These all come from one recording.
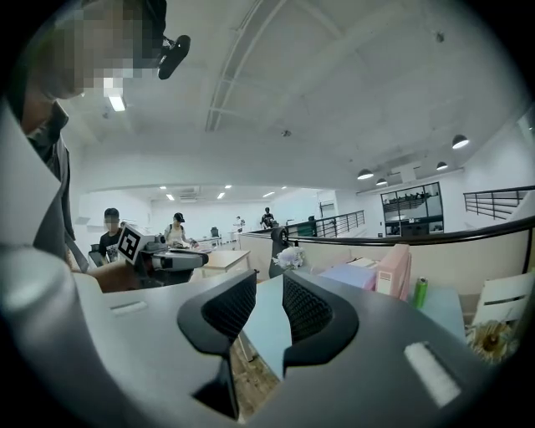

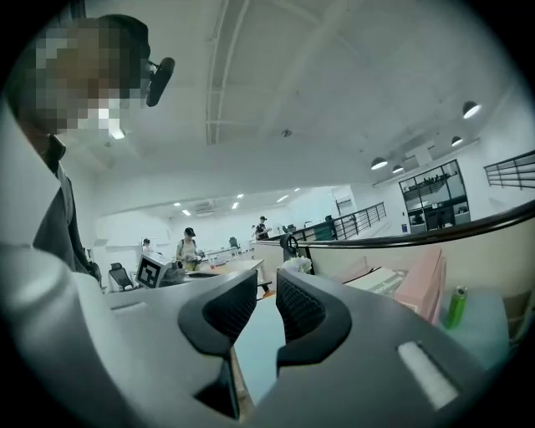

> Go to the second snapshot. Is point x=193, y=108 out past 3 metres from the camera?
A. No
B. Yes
A. No
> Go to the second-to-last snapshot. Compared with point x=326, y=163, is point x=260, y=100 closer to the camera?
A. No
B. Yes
B. Yes
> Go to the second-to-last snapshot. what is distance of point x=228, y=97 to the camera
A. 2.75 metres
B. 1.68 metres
B. 1.68 metres
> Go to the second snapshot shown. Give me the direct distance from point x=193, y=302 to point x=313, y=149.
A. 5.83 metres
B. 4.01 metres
B. 4.01 metres
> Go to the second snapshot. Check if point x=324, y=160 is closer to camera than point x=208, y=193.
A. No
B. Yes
A. No
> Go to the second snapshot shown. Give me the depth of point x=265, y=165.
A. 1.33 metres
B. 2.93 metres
B. 2.93 metres
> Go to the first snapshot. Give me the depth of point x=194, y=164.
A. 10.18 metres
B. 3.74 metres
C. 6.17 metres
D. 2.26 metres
D. 2.26 metres
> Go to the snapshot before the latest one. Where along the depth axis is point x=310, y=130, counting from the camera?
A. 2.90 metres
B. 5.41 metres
A. 2.90 metres
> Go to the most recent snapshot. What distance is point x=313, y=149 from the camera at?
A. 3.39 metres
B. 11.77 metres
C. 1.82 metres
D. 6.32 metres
A. 3.39 metres
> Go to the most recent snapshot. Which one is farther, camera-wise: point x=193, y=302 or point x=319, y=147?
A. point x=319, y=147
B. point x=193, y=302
A. point x=319, y=147
